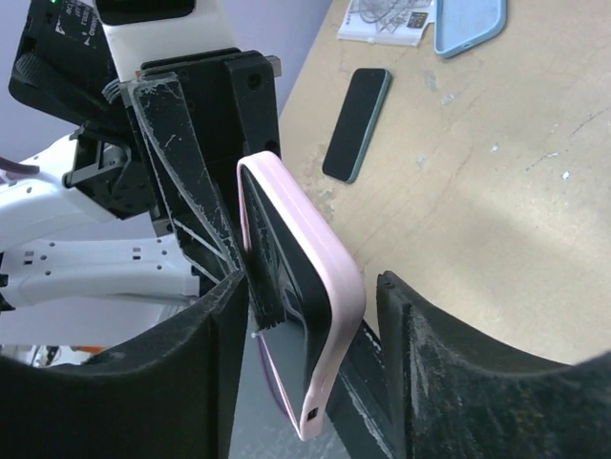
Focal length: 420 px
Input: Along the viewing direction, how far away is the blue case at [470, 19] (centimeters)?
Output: 42.0 cm.
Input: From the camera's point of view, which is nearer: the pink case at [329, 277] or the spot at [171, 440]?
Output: The spot at [171, 440].
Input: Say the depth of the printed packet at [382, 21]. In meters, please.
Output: 0.536 m.
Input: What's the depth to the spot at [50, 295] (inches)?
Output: 17.2 in.
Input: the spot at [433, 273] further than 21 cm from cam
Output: Yes.
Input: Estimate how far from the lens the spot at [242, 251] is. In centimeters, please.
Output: 19.5 cm.
